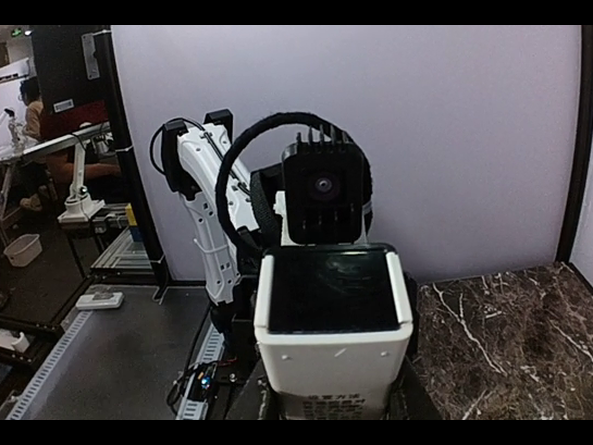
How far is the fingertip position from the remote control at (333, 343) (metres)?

Approximately 0.032 m

